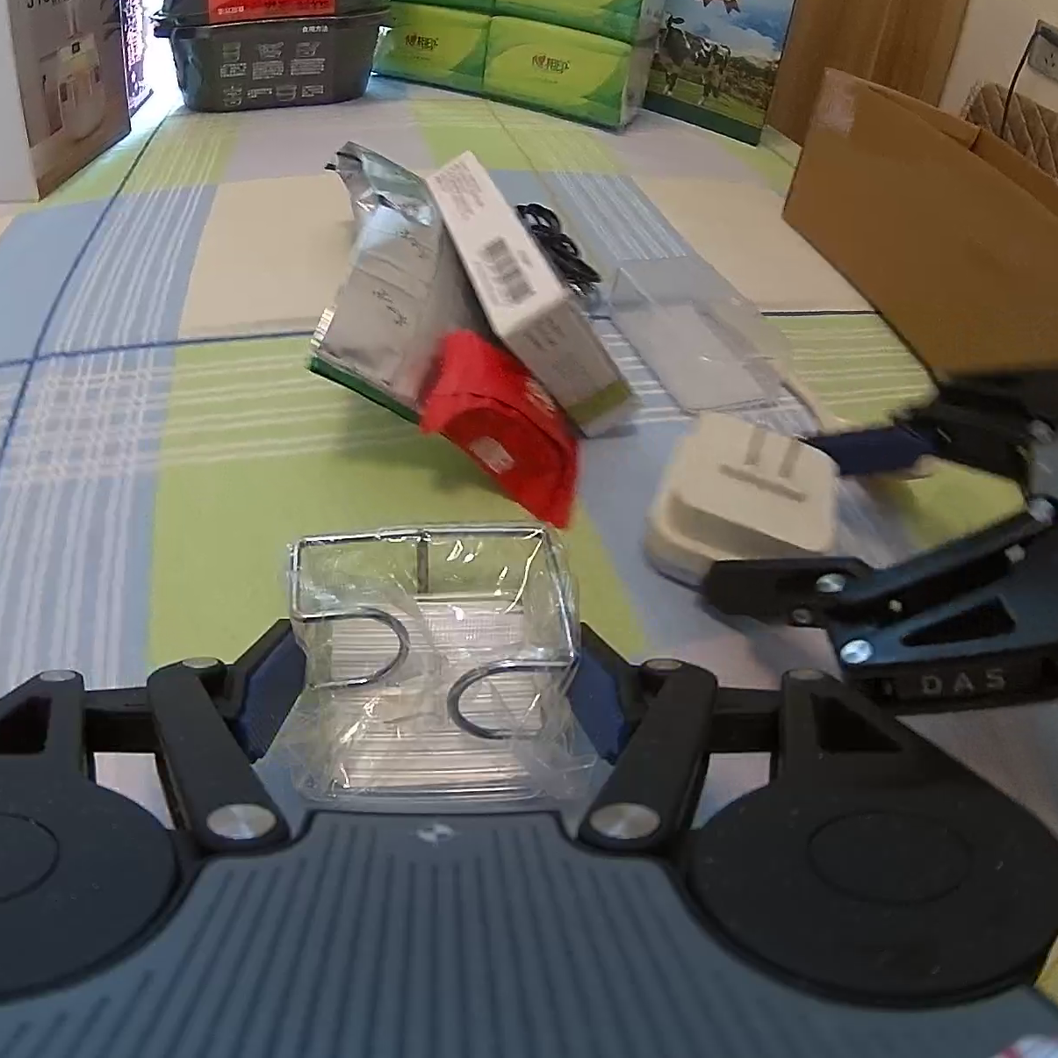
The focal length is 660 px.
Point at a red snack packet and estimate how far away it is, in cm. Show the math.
Pixel: (483, 401)
Opposite edges: (480, 465), (540, 386)
Apparent span = √((540 − 480)² + (465 − 386)²) = 99 px
Real span ≈ 3.3 cm
Depth = focal length × real span ÷ apparent span = 660 × 3.3 ÷ 99 = 22.0 cm
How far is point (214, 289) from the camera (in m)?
0.302
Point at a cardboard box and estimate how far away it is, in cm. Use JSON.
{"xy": [874, 180], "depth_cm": 32.0}
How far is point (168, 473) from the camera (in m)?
0.223
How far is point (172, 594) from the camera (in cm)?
18.9
